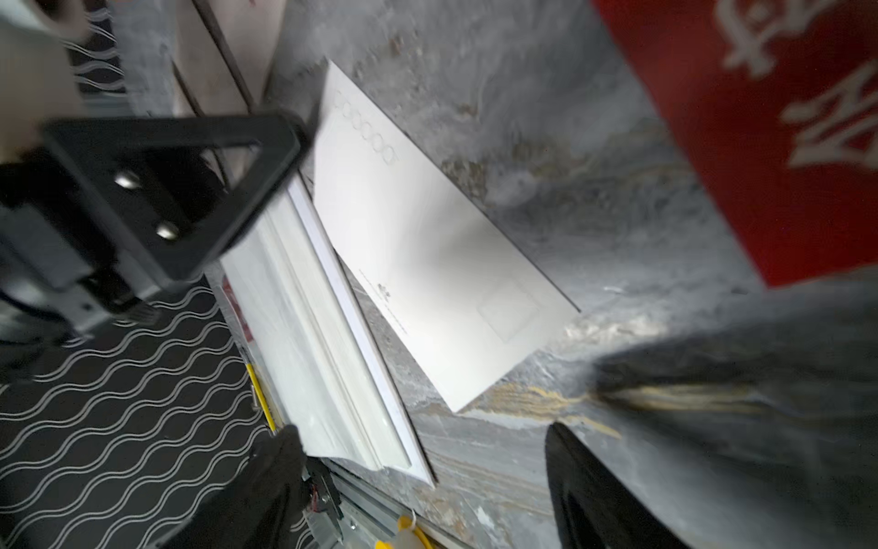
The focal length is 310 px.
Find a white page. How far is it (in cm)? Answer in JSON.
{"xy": [471, 305], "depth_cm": 12.9}
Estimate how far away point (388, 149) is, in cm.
13.3
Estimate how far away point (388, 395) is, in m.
0.207
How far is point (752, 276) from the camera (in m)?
0.066
